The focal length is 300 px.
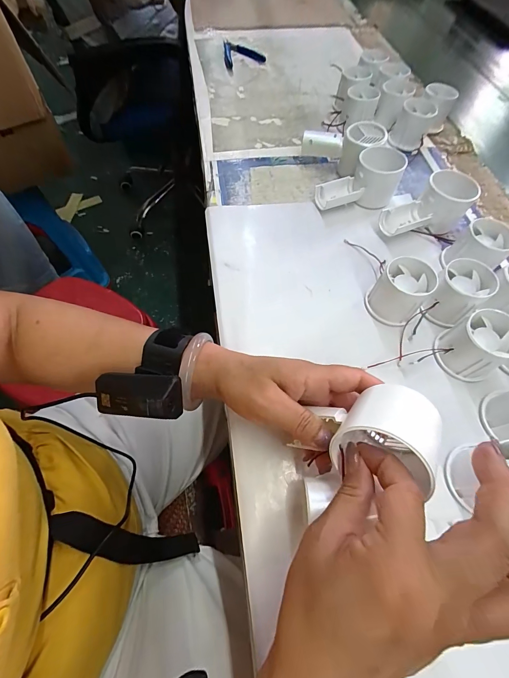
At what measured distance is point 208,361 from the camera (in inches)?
9.77

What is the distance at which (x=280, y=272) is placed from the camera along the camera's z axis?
361mm

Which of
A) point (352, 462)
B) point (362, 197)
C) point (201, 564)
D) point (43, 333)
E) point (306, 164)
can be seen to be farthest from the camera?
point (306, 164)

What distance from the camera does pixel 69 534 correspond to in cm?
25.0

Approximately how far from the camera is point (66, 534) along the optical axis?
250mm

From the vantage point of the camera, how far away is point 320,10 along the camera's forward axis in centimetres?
81.0

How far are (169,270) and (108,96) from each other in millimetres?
589

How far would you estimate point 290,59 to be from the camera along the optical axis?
633 mm

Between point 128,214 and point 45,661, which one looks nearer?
point 45,661

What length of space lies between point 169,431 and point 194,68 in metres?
0.695

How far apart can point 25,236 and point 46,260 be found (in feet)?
0.237

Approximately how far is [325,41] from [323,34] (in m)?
0.043

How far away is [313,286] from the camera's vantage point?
0.350m

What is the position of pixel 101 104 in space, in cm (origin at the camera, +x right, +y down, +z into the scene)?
(-45.9, -70.6, 91.0)

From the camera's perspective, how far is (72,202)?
1422 millimetres

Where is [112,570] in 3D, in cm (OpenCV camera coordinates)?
(-13.1, 21.3, 27.8)

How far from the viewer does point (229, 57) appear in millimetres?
611

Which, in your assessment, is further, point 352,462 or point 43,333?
point 43,333

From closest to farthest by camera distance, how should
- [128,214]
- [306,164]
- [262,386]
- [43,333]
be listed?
[262,386], [43,333], [306,164], [128,214]

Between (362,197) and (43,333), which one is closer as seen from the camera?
(43,333)

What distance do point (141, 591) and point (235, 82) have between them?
82.3 cm

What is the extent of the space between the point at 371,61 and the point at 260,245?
1.410 feet

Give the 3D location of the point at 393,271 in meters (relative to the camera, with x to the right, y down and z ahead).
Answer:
(0.148, -0.072, 0.323)
